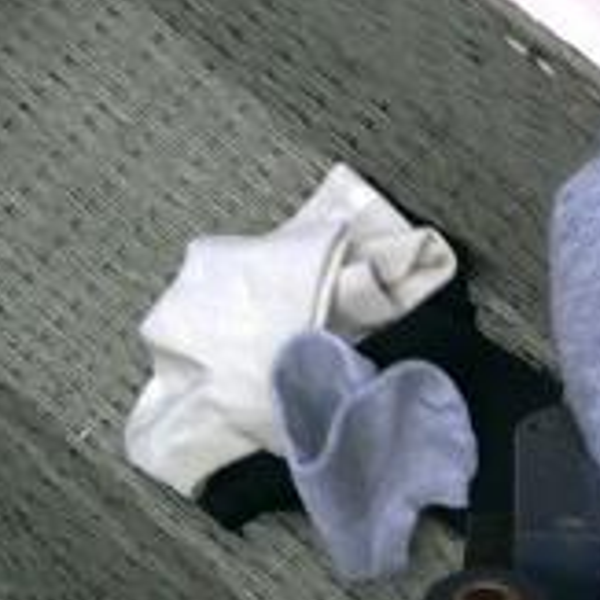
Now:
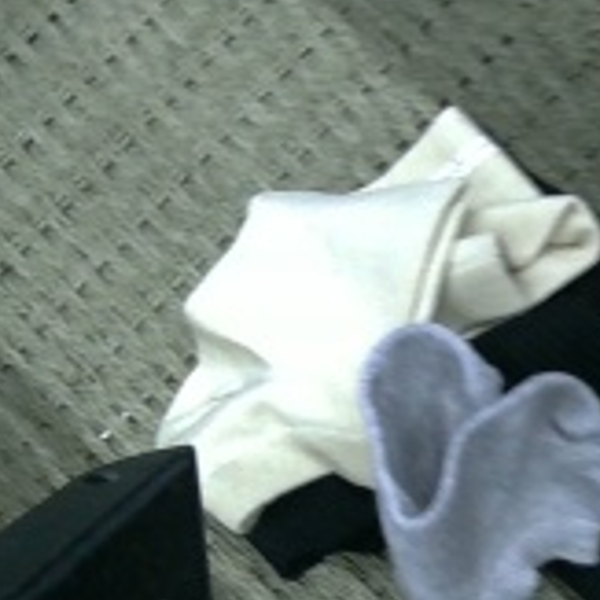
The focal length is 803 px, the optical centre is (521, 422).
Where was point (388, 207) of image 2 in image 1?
[291, 245]
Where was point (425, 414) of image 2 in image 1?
[324, 398]
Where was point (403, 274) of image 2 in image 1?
[302, 295]
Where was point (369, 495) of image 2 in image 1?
[285, 460]
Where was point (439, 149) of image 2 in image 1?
[334, 195]
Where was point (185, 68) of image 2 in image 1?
[132, 141]
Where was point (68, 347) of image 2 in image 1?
[50, 367]
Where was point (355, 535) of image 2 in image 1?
[280, 495]
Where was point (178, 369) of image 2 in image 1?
[139, 379]
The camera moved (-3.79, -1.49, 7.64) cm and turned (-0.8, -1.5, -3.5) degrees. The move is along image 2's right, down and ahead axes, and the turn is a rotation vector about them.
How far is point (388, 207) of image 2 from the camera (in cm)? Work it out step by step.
In image 1: (291, 245)
Lens distortion: small
With the camera's turn undone = (291, 245) rotated by (0.8, 1.5, 3.5) degrees = (324, 221)
Parallax in x = 324 - 388 = -64 px
Pixels from centre = 324 - 521 = -197 px
Depth = (focal length * move right - pixels from centre * move ahead) / parallax = (803 * (-3.79) - (-197) * 7.64) / (-64) = (-3043.37 - (-1505.08)) / (-64) = -1538.29 / (-64) = 24.0 cm
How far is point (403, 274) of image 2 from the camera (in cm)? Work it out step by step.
In image 1: (302, 295)
Lens distortion: small
With the camera's turn undone = (302, 295) rotated by (0.8, 1.5, 3.5) degrees = (332, 272)
Parallax in x = 332 - 403 = -71 px
Pixels from centre = 332 - 521 = -189 px
Depth = (focal length * move right - pixels from centre * move ahead) / parallax = (803 * (-3.79) - (-189) * 7.64) / (-71) = (-3043.37 - (-1443.96)) / (-71) = -1599.41 / (-71) = 22.5 cm
